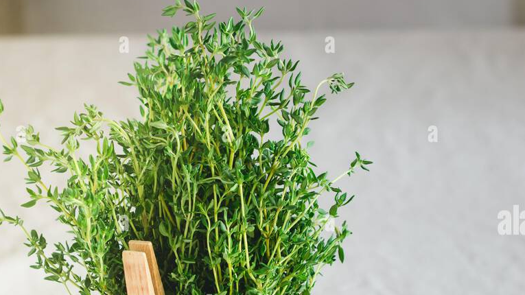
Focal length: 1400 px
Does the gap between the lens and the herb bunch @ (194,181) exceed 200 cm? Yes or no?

no

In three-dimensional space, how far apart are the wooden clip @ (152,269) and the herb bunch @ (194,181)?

5 cm

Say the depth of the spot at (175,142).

77 cm

